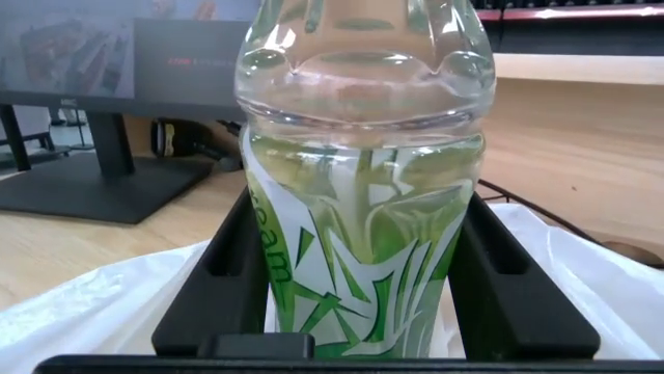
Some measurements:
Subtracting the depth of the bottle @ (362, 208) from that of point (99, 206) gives 29.0 cm.
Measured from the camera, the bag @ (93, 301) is 12.4 cm away.
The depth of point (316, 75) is 7.5 cm.
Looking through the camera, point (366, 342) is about 9.3 cm away.
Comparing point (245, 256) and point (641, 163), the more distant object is point (641, 163).
